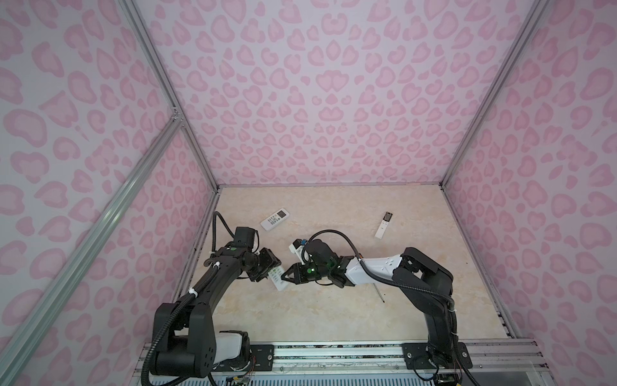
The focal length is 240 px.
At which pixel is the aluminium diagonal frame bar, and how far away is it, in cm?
(74, 261), 53.2 cm
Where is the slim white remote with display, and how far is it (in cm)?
(384, 222), 105.9 cm
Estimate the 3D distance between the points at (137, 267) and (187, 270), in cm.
23.3
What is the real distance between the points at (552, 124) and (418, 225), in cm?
54.9
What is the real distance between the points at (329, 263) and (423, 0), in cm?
84.0
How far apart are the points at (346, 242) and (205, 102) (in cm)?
75.1
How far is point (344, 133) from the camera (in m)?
1.05
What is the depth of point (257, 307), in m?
0.85
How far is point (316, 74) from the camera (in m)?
0.87
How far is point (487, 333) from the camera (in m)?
0.80
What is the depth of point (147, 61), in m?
0.79
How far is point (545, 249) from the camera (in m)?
0.74
